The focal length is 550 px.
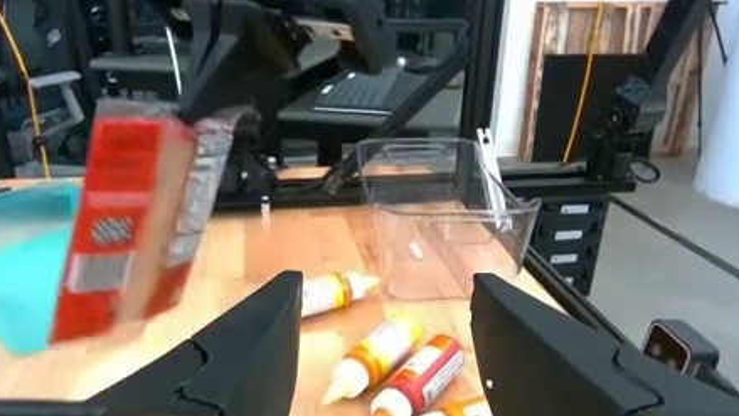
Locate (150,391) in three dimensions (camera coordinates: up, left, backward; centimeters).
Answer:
(-2.0, 2.4, -5.9)

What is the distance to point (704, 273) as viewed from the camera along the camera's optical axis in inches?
100.34

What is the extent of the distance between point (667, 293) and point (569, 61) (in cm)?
176.1

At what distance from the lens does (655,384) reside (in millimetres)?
66

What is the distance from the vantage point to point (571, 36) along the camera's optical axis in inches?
142.66

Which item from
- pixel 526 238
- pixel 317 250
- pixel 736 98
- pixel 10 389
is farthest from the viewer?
pixel 736 98

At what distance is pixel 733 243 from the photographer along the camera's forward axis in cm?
287.3

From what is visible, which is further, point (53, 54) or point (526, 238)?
point (53, 54)

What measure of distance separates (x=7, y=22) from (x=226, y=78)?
287.3 centimetres

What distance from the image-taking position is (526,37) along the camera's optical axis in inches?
140.77

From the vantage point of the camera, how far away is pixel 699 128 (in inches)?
152.75

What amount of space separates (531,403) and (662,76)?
0.865m

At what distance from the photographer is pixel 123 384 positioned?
0.061m

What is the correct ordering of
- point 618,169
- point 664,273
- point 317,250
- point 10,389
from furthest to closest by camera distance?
point 664,273, point 618,169, point 317,250, point 10,389

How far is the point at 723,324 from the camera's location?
217.1 cm

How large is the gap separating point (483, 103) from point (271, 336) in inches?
29.60

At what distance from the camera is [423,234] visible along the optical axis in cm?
55.2

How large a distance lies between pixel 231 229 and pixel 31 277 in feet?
0.799

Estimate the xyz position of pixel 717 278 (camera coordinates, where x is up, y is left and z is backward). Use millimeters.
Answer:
(-314, -1545, -2520)

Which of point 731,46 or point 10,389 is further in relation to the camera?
point 731,46

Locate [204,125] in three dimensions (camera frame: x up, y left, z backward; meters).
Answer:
(0.050, 0.101, -0.324)

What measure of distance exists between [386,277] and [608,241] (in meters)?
2.554

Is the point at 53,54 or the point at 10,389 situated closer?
the point at 10,389
